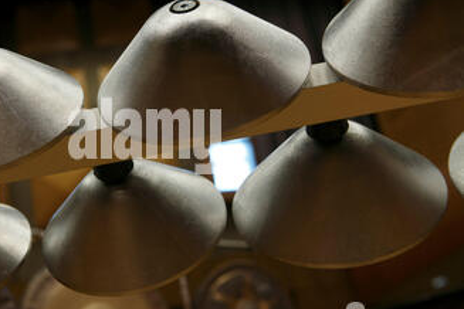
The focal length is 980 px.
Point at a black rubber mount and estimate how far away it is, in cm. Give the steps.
Position in the image: (114, 172)
Edges: (97, 176), (132, 167)
Size in the image = √((132 − 97)² + (176 − 167)²) = 36 px
Real size ≈ 2.0 cm
Depth = focal length × real size / size in the image = 980 × 2.0 / 36 = 54.4 cm
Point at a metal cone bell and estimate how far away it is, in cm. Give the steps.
Position in the image: (338, 197)
Edges: (233, 209), (446, 189)
Size in the image = √((446 − 233)² + (209 − 189)²) = 214 px
Real size ≈ 11.3 cm
Depth = focal length × real size / size in the image = 980 × 11.3 / 214 = 51.7 cm
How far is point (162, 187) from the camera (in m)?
0.554
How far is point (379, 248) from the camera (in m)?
0.493
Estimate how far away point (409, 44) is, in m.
0.411
